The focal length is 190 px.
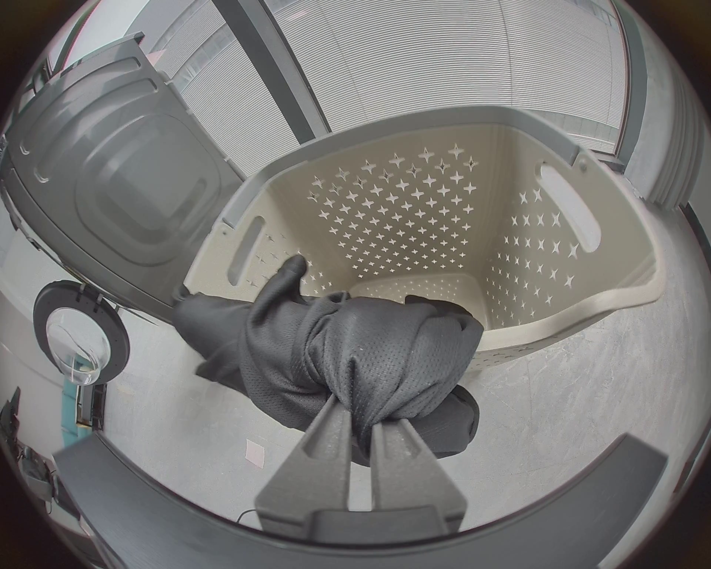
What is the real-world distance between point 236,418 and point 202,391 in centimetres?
22.0

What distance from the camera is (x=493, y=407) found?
26.3 centimetres

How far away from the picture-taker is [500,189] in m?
0.20

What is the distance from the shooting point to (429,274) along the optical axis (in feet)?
1.38

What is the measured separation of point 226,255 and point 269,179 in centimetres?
12.8

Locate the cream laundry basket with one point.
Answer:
(577, 243)

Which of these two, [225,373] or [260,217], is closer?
[225,373]

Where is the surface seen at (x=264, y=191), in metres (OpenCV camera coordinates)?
(-0.134, -0.136, 0.251)

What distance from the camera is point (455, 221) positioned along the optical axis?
0.936 ft

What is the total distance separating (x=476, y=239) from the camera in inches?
11.85

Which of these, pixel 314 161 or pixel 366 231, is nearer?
pixel 314 161

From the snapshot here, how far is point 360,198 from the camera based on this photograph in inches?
11.05

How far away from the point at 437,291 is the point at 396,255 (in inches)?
4.98

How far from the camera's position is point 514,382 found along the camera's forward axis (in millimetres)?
268

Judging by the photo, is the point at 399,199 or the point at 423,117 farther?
the point at 399,199

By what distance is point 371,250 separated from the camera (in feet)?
1.27

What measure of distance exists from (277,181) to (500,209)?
0.33 meters

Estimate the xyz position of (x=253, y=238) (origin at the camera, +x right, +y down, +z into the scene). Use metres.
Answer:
(-0.143, -0.063, 0.244)
